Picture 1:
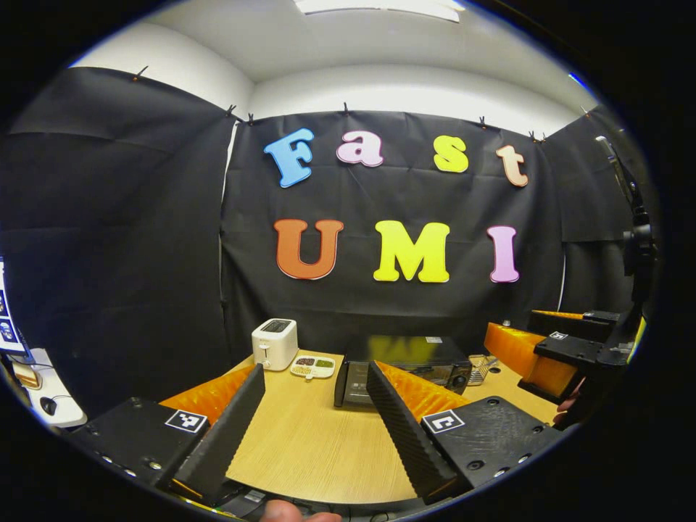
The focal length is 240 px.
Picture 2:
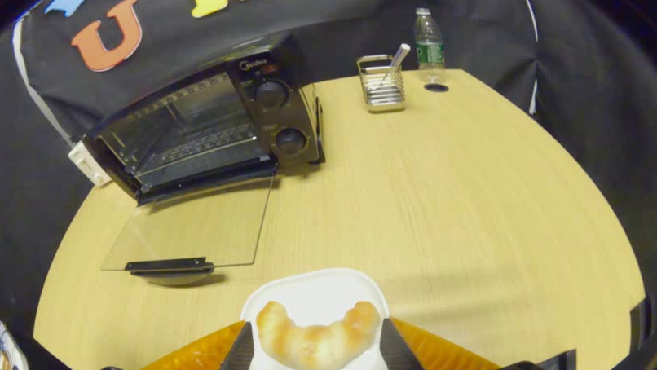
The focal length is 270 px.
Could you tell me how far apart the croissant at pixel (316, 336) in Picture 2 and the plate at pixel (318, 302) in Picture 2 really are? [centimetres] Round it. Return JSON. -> {"value_cm": 4}
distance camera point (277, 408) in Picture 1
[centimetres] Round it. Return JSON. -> {"value_cm": 43}
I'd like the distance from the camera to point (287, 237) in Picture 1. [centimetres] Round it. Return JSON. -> {"value_cm": 101}
